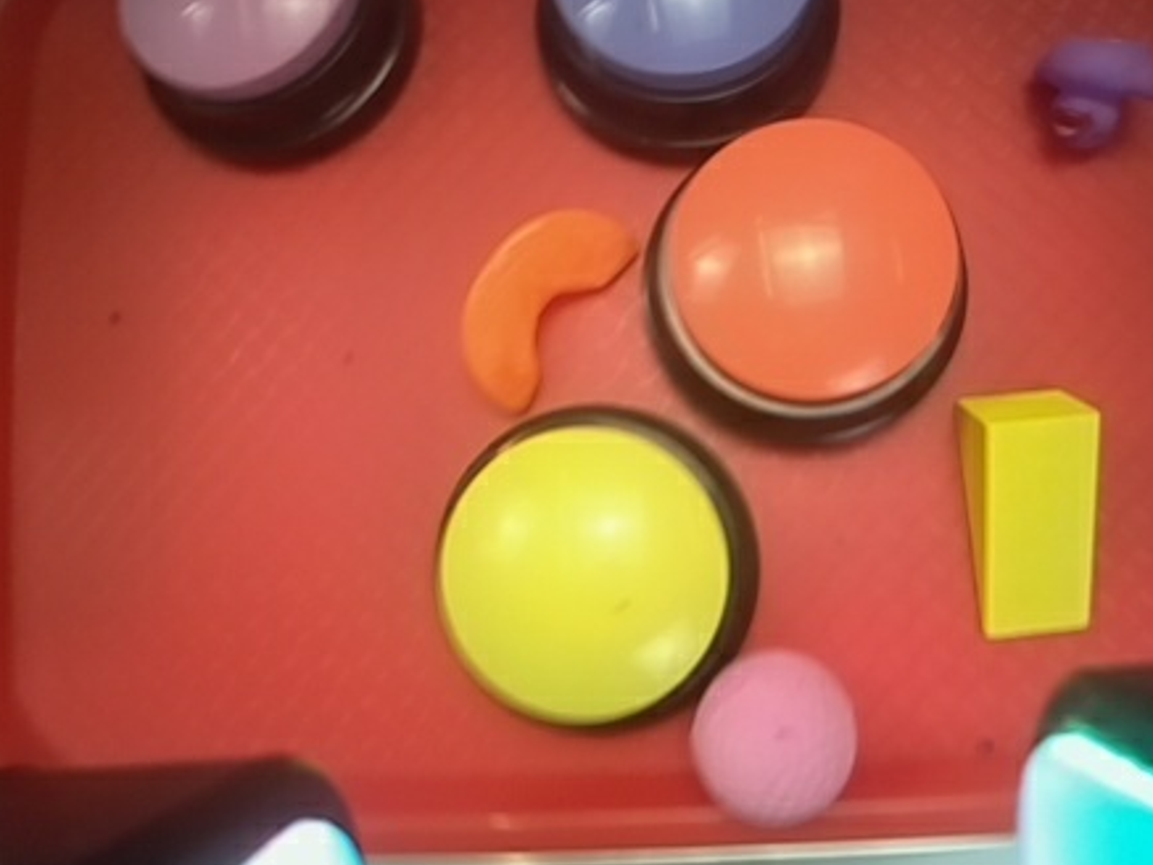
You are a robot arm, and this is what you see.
Depth-wise, which is further back, the red tray @ 212,726 or the yellow button @ 589,568? Answer in a sentence.
Answer: The red tray, it's more distant.
Looking at the yellow button @ 589,568, how wide is it in m? Answer in a sentence.
Answer: I'd put it at 0.079 meters.
From this vantage point, how far off is the yellow wedge @ 1035,512 in m? Answer in a sentence.
Answer: I'd say 0.230 meters.
